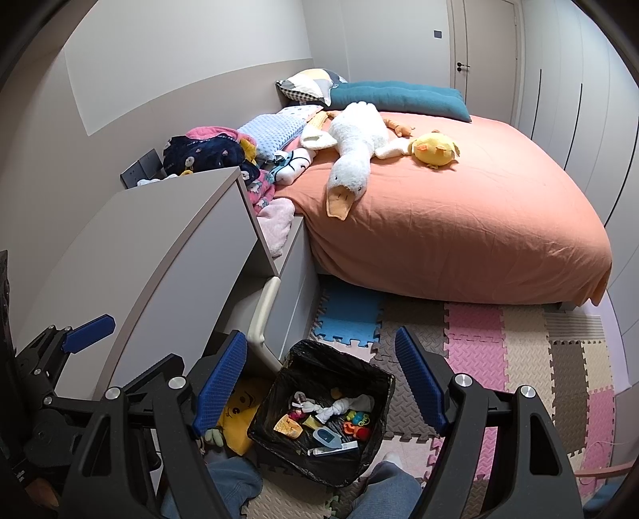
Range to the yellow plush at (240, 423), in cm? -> 67.7 cm
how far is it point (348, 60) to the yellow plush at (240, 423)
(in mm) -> 3184 mm
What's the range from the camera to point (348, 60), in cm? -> 198.2 cm
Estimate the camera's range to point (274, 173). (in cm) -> 83.2 cm
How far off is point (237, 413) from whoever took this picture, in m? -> 0.703 m
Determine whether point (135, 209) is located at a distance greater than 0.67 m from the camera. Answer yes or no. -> No
